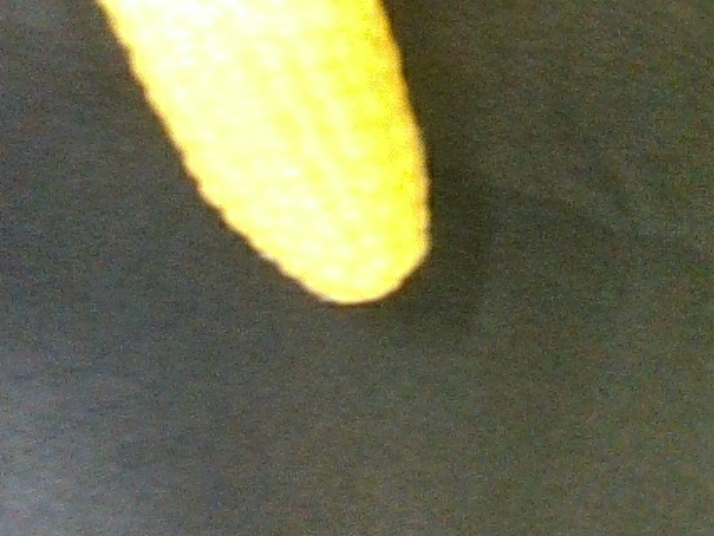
What depth would a depth sensor at the camera report for pixel 195,531? Answer: 15 centimetres.
Let me know the depth of pixel 86,499. Answer: 15 centimetres.
what is distance between pixel 352,153 and pixel 195,531 Answer: 6 centimetres.
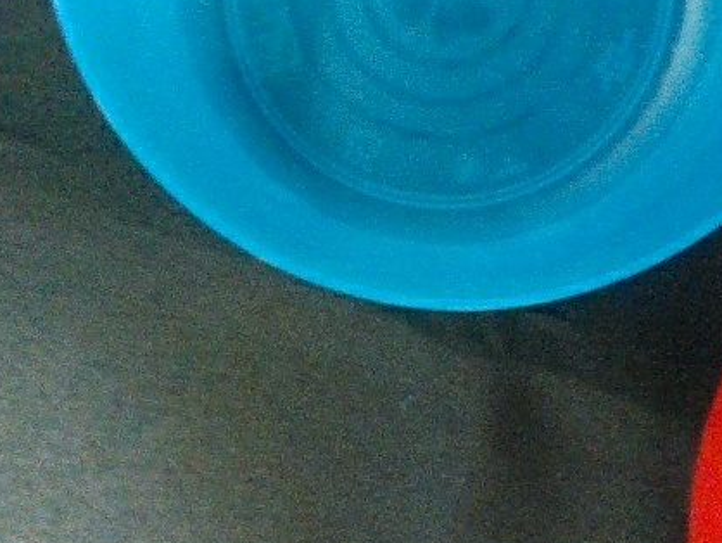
What depth would a depth sensor at the camera report for pixel 589,358? Answer: 19 centimetres.
Let me know the depth of pixel 470,443. Answer: 19 centimetres.
what is distance between pixel 470,443 and pixel 323,526 Answer: 3 centimetres.
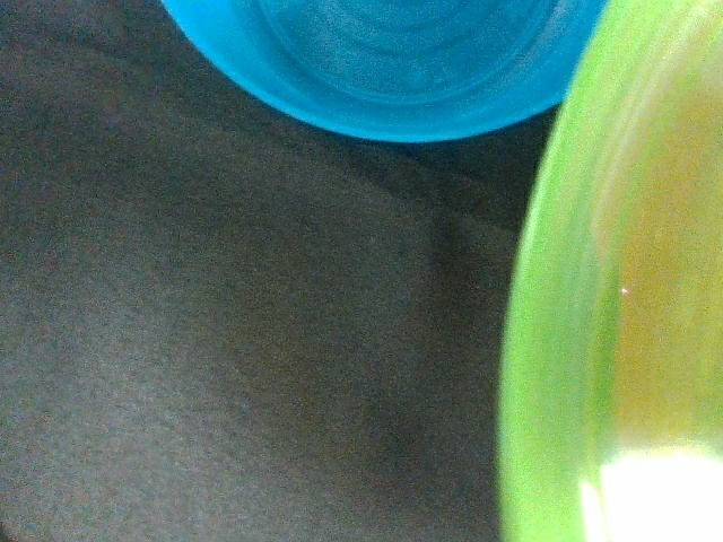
What depth would a depth sensor at the camera report for pixel 364,307? Answer: 19 centimetres.
Let me know the depth of pixel 156,417. Answer: 19 centimetres.
what is distance between pixel 123,289 and pixel 156,417 Answer: 4 centimetres.
